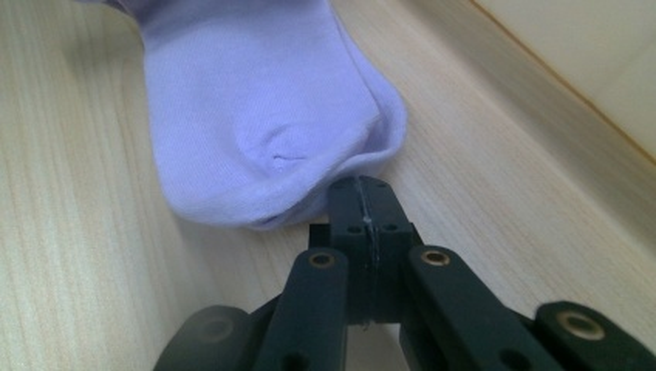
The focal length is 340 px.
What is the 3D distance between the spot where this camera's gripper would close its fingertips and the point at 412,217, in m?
0.020

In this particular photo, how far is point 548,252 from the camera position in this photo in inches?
4.20

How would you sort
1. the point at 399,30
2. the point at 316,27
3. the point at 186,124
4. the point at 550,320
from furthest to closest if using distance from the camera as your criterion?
the point at 399,30
the point at 316,27
the point at 186,124
the point at 550,320

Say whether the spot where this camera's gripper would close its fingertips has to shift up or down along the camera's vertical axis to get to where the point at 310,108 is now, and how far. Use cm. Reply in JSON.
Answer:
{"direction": "up", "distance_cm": 3.1}

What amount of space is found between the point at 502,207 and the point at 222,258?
0.096 metres

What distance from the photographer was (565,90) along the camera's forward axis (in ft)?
0.435

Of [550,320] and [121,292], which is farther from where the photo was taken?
[121,292]

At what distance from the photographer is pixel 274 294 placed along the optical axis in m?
0.106

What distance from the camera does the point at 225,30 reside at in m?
0.128

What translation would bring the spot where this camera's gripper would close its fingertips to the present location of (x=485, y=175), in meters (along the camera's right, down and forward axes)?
(0.047, -0.010, 0.007)

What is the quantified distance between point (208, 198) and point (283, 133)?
0.031 meters

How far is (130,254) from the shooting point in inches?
4.45

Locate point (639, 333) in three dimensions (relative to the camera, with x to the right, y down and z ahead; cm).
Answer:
(9.0, 4.3, 9.6)

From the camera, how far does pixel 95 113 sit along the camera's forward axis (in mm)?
138

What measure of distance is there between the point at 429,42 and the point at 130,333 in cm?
15.7

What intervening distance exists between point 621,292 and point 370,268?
8.8 centimetres

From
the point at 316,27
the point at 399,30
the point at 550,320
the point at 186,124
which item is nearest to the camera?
the point at 550,320

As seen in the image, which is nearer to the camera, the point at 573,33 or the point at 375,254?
the point at 375,254

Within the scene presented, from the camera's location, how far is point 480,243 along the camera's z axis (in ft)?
0.358

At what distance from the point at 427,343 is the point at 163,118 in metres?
0.096

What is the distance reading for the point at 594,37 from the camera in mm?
113

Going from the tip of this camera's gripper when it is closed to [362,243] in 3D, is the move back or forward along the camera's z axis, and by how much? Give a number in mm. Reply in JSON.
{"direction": "back", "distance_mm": 45}

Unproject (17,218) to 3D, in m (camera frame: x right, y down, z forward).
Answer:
(-0.111, 0.012, 0.119)

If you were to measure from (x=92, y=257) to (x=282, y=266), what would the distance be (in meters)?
0.065

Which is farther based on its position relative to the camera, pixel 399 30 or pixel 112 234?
pixel 399 30

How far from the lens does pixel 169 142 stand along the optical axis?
0.099 meters

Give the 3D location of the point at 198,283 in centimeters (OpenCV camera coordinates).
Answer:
(-4.1, 3.2, 10.8)
